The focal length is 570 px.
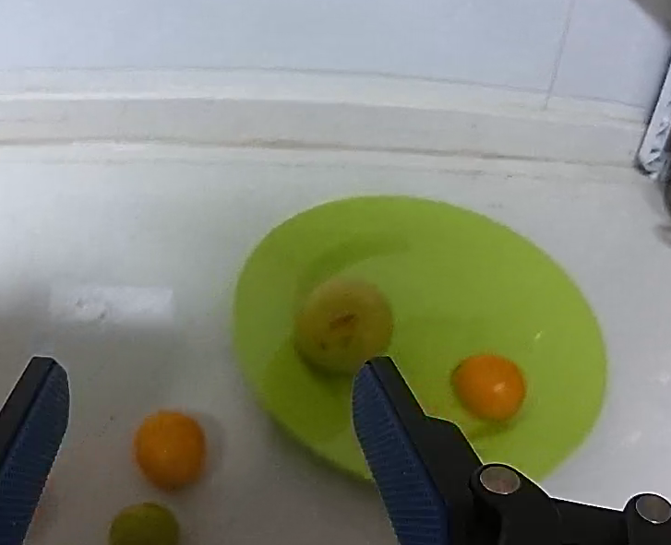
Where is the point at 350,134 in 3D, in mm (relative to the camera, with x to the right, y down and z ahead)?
(14, -114, 466)

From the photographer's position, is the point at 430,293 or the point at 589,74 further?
the point at 589,74

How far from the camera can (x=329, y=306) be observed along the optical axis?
270 mm

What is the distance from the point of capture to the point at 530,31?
1.452 feet

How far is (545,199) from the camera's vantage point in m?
0.463

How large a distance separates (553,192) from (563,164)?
0.062 meters

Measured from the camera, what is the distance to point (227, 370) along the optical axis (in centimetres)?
29.1

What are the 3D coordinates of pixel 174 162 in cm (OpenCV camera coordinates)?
(-12.4, -8.6, 42.6)

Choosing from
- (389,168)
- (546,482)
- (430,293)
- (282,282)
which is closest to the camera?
(546,482)

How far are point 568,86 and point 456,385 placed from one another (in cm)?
33.9

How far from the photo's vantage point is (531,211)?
1.461ft

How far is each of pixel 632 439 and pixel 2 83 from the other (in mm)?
527

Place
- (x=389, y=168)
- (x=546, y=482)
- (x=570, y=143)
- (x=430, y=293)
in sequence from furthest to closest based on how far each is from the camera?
(x=570, y=143) → (x=389, y=168) → (x=430, y=293) → (x=546, y=482)

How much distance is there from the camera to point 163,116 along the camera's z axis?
0.428 meters

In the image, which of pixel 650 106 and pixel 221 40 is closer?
pixel 221 40

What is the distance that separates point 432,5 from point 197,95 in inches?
8.03

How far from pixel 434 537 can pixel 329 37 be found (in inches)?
16.15

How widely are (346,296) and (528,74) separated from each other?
1.051 ft

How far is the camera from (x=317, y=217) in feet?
1.205

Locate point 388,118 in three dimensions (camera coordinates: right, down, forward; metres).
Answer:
(0.046, -0.126, 0.462)

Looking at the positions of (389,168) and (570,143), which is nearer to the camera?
(389,168)

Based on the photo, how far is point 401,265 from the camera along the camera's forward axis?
366 mm

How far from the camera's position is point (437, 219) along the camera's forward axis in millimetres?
388
